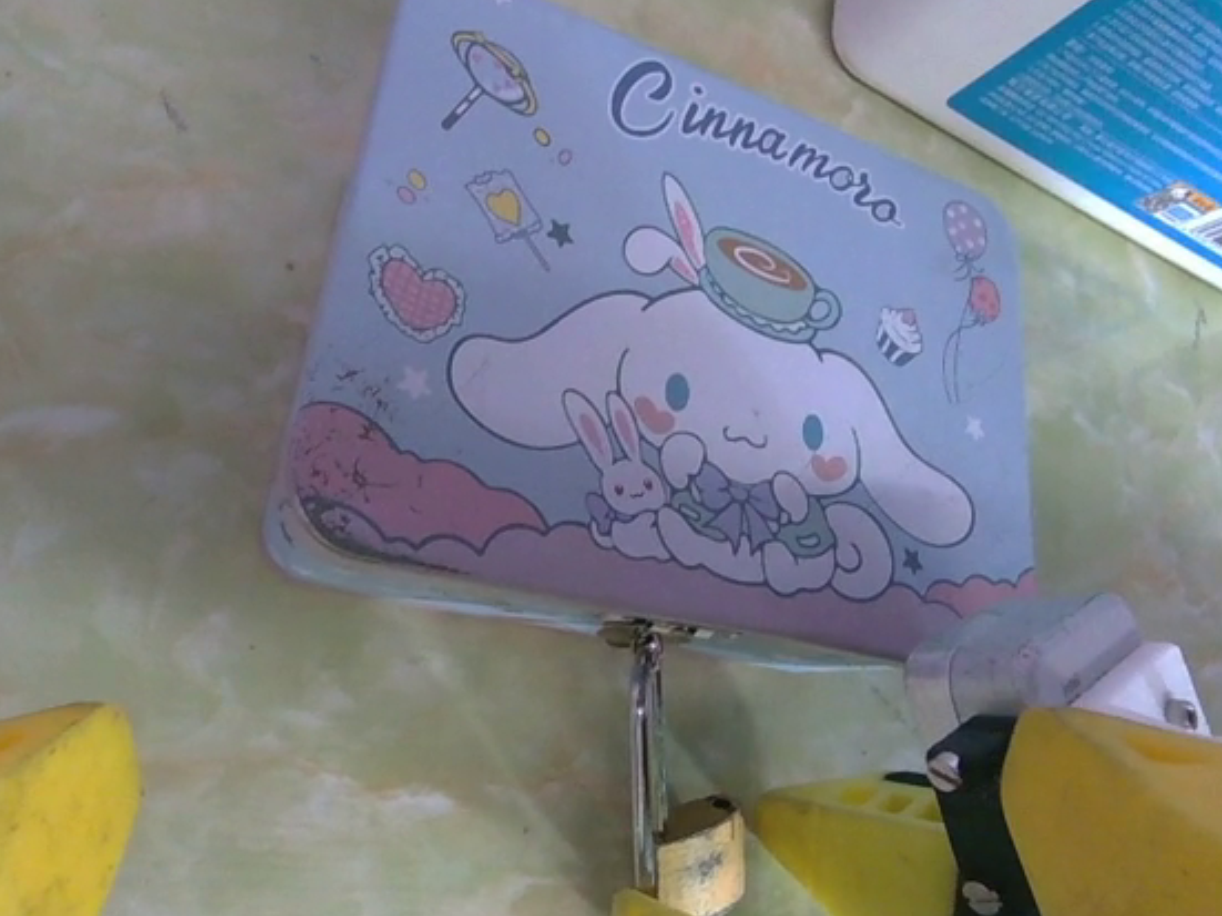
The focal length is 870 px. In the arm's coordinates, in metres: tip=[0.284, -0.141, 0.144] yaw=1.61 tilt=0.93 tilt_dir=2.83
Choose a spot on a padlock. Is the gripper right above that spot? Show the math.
Padlock: pixel (699, 857)
Where the gripper would land: (339, 708)
Gap right in the image ≈ 0.090 m
Gap up in the image ≈ -0.034 m
Image right, in the arm's axes = (cos(yaw), sin(yaw)) = (cos(1.61), sin(1.61)) = (-0.039, 0.999)
Image up, in the arm's axes = (-sin(yaw), cos(yaw)) = (-0.999, -0.039)
Move = gap right · image right + gap up · image up = 0.090 · (-0.039, 0.999) + (-0.034) · (-0.999, -0.039) = (0.030, 0.091) m
Target = tip + move = (0.284, -0.141) + (0.030, 0.091) = (0.314, -0.050) m
Length of the move = √(0.030² + 0.091²) = 0.096 m
Lined up (within 0.02 m)? 0.096 ≥ 0.02, so no
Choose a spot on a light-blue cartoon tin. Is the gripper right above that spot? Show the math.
Light-blue cartoon tin: pixel (670, 313)
Where the gripper would land: (339, 708)
Gap right in the image ≈ 0.046 m
Gap up in the image ≈ 0.079 m
Image right, in the arm's axes = (cos(yaw), sin(yaw)) = (cos(1.61), sin(1.61)) = (-0.039, 0.999)
Image up, in the arm's axes = (-sin(yaw), cos(yaw)) = (-0.999, -0.039)
Move = gap right · image right + gap up · image up = 0.046 · (-0.039, 0.999) + 0.079 · (-0.999, -0.039) = (-0.081, 0.043) m
Target = tip + move = (0.284, -0.141) + (-0.081, 0.043) = (0.203, -0.098) m
Length of the move = √((-0.081)² + 0.043²) = 0.092 m
Lined up (within 0.02 m)? 0.092 ≥ 0.02, so no
